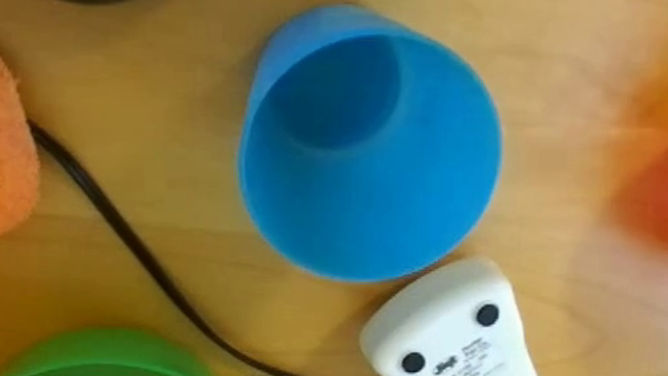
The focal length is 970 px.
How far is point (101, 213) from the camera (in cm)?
36.3
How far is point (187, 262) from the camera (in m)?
0.380
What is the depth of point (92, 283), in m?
0.379
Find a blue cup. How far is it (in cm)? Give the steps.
Pixel: (371, 146)
Edges: (247, 111), (493, 190)
Apparent size = sqrt((493 - 247)**2 + (190 - 111)**2) = 258 px
Actual size ~ 9.2 cm
Distance from the camera = focal length * actual size / apparent size = 970 * 9.2 / 258 = 34.6 cm
